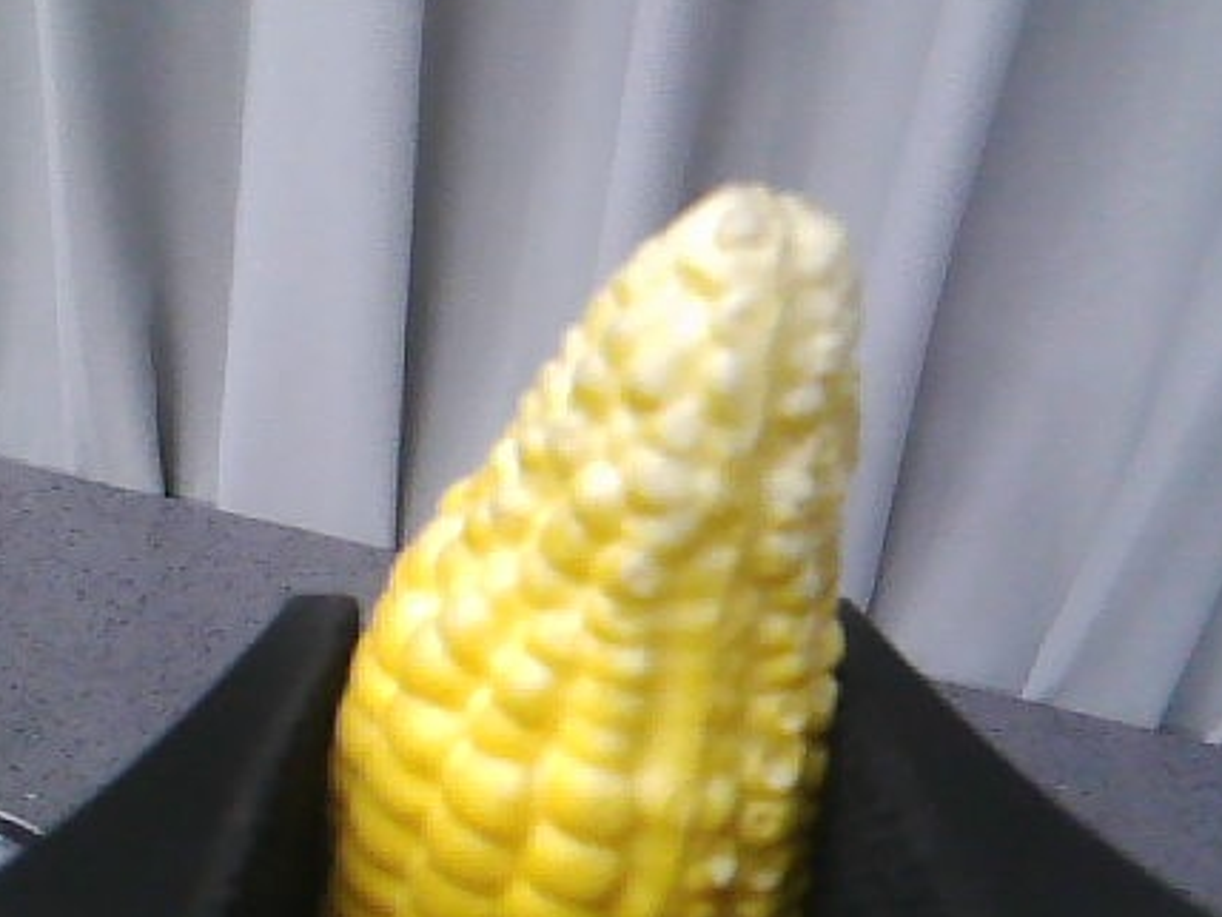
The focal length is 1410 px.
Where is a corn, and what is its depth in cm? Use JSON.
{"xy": [591, 699], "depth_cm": 9.1}
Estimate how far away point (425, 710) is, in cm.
9.5
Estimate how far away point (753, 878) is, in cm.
9.8
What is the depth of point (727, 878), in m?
0.094
